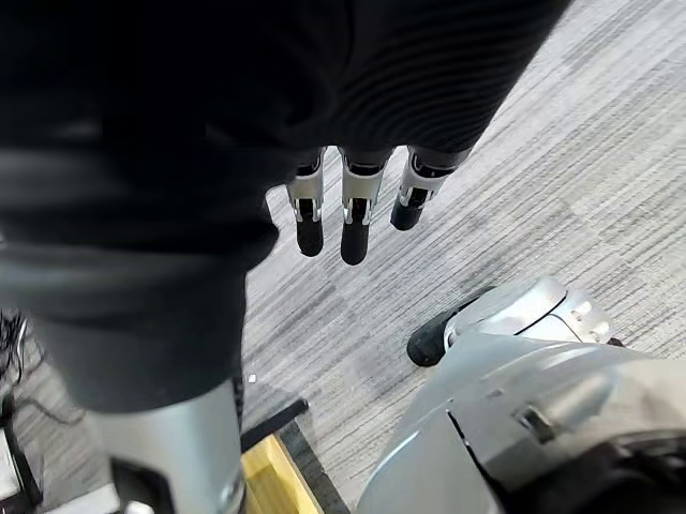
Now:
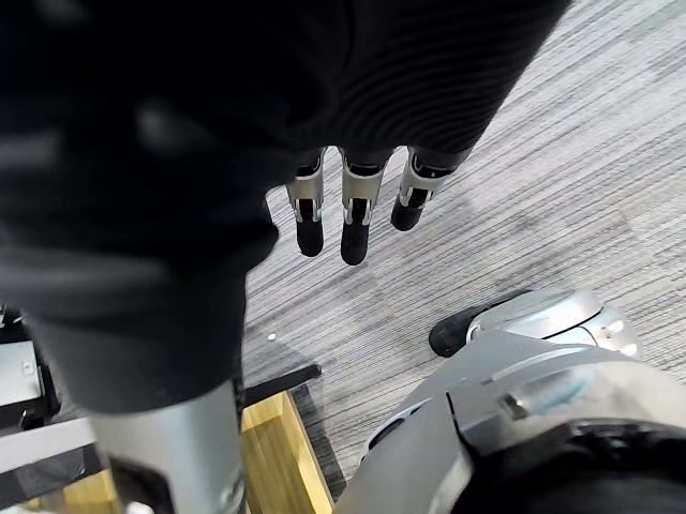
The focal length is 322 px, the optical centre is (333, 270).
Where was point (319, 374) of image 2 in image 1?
[307, 408]
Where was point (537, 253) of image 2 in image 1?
[492, 250]
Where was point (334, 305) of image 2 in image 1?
[310, 334]
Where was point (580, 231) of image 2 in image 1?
[528, 223]
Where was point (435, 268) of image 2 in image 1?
[401, 280]
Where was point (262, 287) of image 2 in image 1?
hidden
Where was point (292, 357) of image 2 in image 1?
[275, 396]
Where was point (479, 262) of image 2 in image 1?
[441, 268]
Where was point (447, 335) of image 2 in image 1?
[423, 345]
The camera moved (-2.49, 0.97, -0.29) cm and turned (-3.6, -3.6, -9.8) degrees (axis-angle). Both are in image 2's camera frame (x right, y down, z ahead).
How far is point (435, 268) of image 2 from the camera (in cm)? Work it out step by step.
Same point in image 1: (401, 280)
Lens distortion: small
Corrected for the turn = (401, 280) rotated by (3.6, 3.6, 9.8) degrees = (421, 273)
Disparity in x = 421 - 435 = -14 px
Pixels from centre = 421 - 333 = 88 px
Depth = (focal length × move right - pixels from centre × move ahead) / disparity = (322 × (-2.49) - 88 × (-0.29)) / (-14) = (-801.78 - (-25.52)) / (-14) = -776.26 / (-14) = 55.4 cm
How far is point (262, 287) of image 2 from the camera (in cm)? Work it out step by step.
Same point in image 1: hidden, so can't triangulate
Depth by eye ≈ 68.0 cm
